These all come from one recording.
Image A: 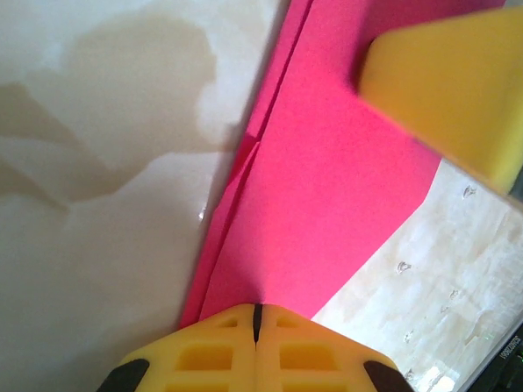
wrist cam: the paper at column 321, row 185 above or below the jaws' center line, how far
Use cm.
3 cm up
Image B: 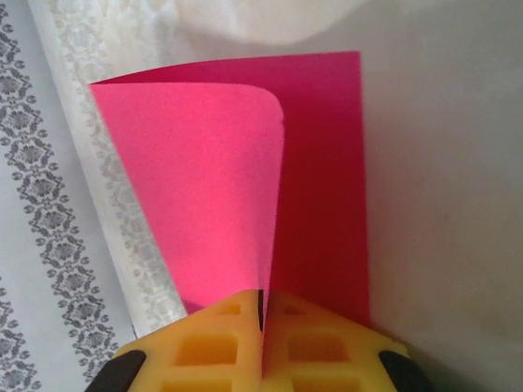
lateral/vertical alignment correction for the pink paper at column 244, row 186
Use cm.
0 cm to the left, 3 cm up
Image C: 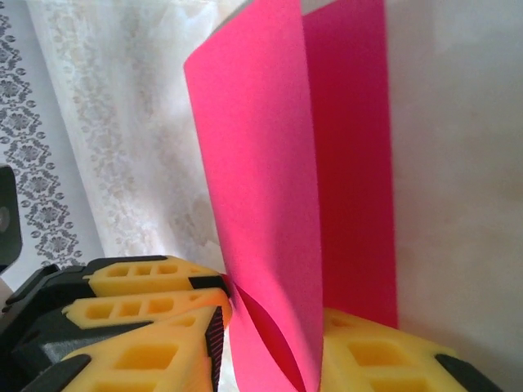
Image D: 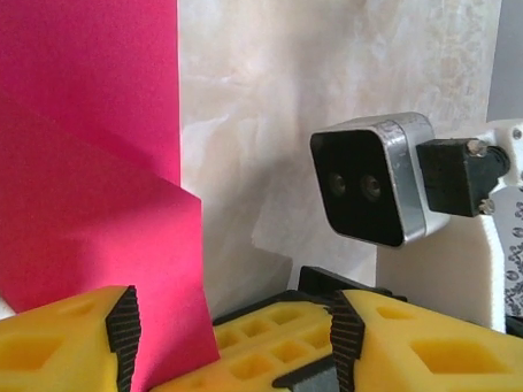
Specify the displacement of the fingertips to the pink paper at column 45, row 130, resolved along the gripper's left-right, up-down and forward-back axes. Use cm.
4 cm to the left, 3 cm up, 2 cm forward
